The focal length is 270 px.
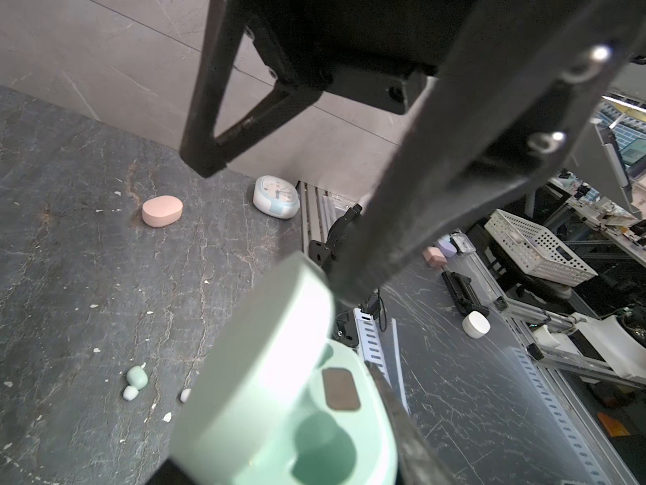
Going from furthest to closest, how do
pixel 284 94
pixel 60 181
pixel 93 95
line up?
pixel 93 95 → pixel 60 181 → pixel 284 94

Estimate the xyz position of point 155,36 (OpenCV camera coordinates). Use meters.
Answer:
(-0.320, -0.366, 0.476)

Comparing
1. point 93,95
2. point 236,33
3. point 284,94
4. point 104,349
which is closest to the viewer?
point 236,33

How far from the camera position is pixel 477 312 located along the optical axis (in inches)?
23.44

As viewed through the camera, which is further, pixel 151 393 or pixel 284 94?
pixel 151 393

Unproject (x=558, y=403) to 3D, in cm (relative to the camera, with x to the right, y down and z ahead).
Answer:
(43.9, 28.1, 55.7)

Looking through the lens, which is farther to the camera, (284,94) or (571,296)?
(571,296)

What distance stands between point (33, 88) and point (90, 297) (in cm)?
52.9

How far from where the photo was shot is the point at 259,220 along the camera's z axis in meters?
0.519

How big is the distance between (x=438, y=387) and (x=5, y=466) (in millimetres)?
485

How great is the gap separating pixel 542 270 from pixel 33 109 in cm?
147.3

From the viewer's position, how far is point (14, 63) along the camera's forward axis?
1.548ft

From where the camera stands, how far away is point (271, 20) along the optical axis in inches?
4.13

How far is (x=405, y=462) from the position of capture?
0.061 metres

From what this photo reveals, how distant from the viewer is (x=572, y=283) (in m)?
1.116

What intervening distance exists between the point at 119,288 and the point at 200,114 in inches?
12.18

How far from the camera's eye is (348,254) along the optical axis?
0.200ft

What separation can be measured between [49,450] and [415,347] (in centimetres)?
46.1

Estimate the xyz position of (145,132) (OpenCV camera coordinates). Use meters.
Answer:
(-0.410, -0.235, 0.582)

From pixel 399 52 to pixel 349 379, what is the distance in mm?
109

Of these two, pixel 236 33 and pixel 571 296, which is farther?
pixel 571 296

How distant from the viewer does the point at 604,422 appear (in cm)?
58.5

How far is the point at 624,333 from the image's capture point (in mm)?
726
